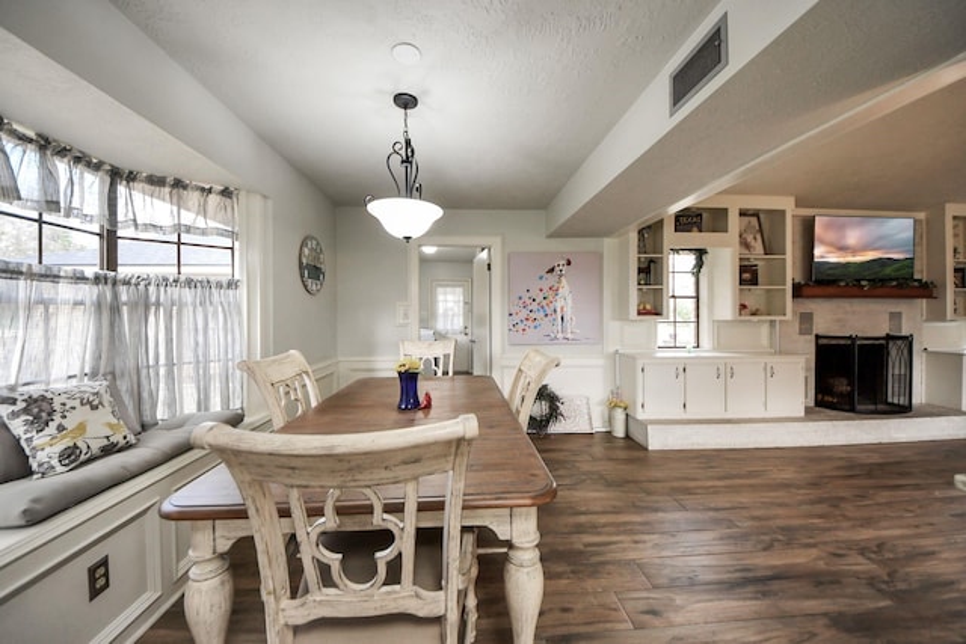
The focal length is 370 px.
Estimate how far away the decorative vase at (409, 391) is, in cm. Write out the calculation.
Endpoints: (408, 371), (408, 410)
True span ≈ 19.3 cm
Apparent span = 410 - 371 = 39 px
Depth = focal length × true span / apparent span = 370 × 19.3 / 39 = 183.1 cm
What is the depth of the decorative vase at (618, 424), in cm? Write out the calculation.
Endpoints: (618, 406), (618, 437)
True span ≈ 31.7 cm
Apparent span = 437 - 406 = 31 px
Depth = focal length × true span / apparent span = 370 × 31.7 / 31 = 378.4 cm
